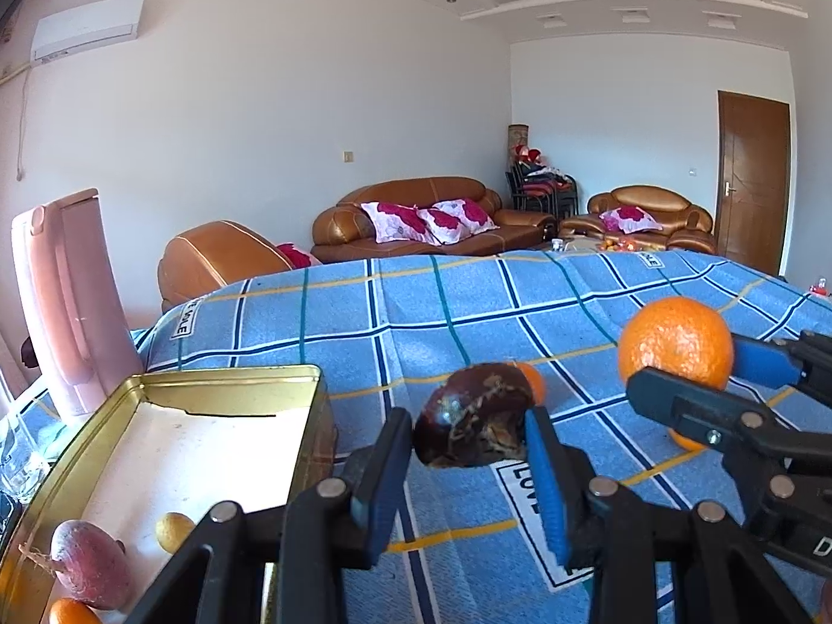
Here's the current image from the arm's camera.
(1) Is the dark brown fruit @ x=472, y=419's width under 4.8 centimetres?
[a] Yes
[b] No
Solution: [a] Yes
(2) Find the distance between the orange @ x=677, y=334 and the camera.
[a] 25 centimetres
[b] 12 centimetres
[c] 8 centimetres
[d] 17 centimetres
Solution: [b] 12 centimetres
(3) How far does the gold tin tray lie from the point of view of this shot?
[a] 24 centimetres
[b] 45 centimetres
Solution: [a] 24 centimetres
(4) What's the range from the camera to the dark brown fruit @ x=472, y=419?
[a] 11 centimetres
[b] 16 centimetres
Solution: [a] 11 centimetres
